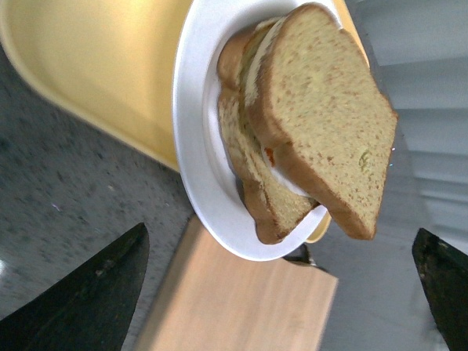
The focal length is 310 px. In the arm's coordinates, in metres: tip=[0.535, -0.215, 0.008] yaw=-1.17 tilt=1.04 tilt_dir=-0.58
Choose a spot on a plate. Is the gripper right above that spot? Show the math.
Plate: at (220, 11)
Going straight down, the gripper lands at: (108, 209)
Gap right in the image ≈ 0.030 m
Gap up in the image ≈ 0.100 m
Image right, in the arm's axes = (cos(yaw), sin(yaw)) = (cos(-1.17), sin(-1.17)) = (0.390, -0.921)
Image up, in the arm's axes = (-sin(yaw), cos(yaw)) = (0.921, 0.390)
Move = gap right × image right + gap up × image up = 0.030 × (0.390, -0.921) + 0.100 × (0.921, 0.390) = (0.104, 0.011) m
Target = tip + move = (0.535, -0.215) + (0.104, 0.011) = (0.639, -0.204) m
Distance to move = √(0.104² + 0.011²) = 0.105 m
Lined up (within 0.02 m)? 0.105 ≥ 0.02, so no
